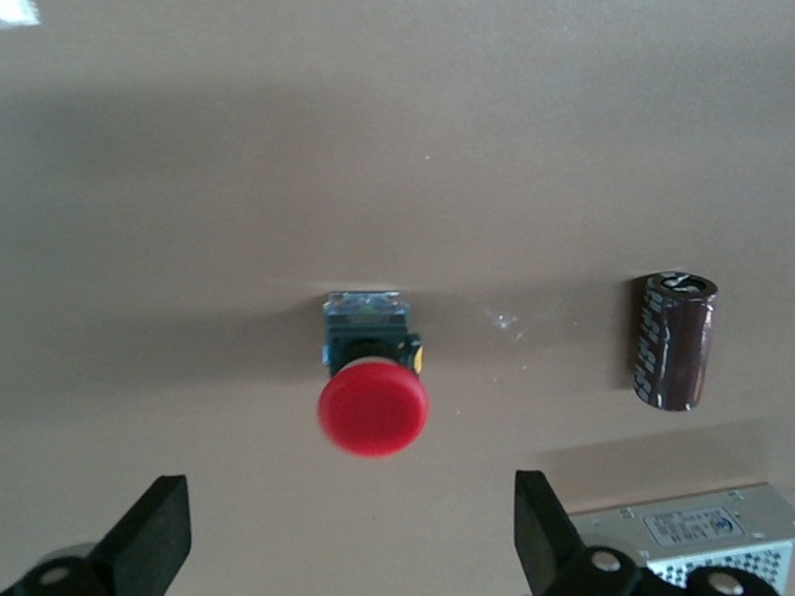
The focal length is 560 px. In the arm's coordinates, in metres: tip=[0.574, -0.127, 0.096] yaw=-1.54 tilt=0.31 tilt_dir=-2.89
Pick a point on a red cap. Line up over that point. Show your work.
Red cap: at (374, 405)
Spot straight below the gripper: (353, 427)
Error right in the image ≈ 0.007 m
Error up in the image ≈ 0.008 m
Image right, in the arm's axes = (cos(yaw), sin(yaw)) = (cos(-1.54), sin(-1.54)) = (0.031, -1.000)
Image up, in the arm's axes = (-sin(yaw), cos(yaw)) = (1.000, 0.031)
Move = error right * image right + error up * image up = 0.007 * (0.031, -1.000) + 0.008 * (1.000, 0.031) = (0.008, -0.007) m
New position = tip + move = (0.574, -0.127) + (0.008, -0.007) = (0.582, -0.134) m
Distance to move = sqrt(0.008^2 + (-0.007)^2) = 0.011 m
Lined up before the move (within 0.02 m)? 0.011 < 0.02, so yes
